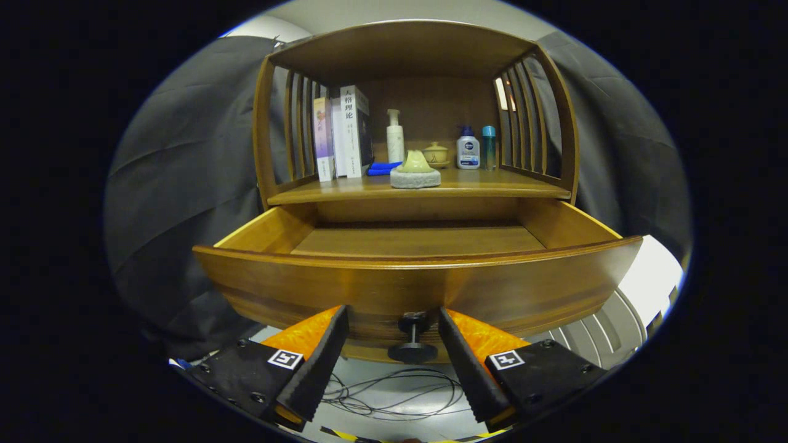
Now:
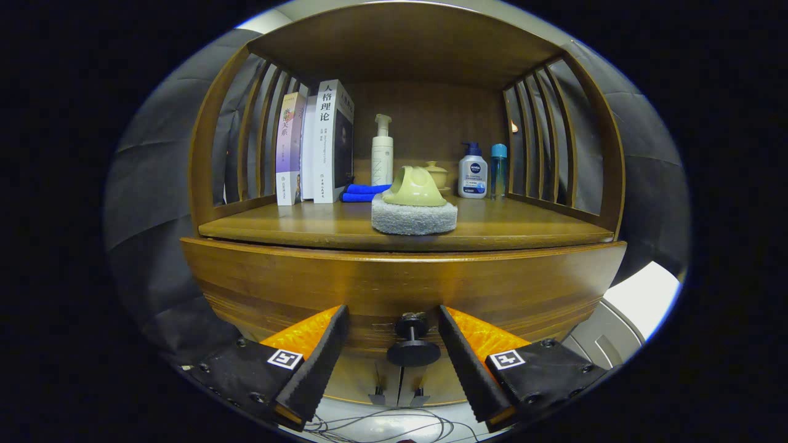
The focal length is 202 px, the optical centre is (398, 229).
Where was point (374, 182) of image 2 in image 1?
[391, 160]
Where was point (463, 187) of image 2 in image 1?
[460, 161]
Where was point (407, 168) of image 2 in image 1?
[409, 151]
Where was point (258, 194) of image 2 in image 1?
[302, 175]
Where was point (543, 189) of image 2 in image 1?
[525, 161]
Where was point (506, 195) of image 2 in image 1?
[499, 166]
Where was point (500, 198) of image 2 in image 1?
[492, 168]
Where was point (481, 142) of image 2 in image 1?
[473, 125]
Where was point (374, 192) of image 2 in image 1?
[391, 167]
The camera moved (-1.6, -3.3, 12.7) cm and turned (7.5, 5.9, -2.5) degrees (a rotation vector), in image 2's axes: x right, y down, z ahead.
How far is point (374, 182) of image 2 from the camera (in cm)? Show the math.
In image 1: (391, 160)
Lens distortion: too large to triangulate
Depth ≈ 37.2 cm
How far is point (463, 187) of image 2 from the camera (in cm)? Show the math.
In image 1: (460, 161)
Lens distortion: too large to triangulate
Depth ≈ 39.0 cm
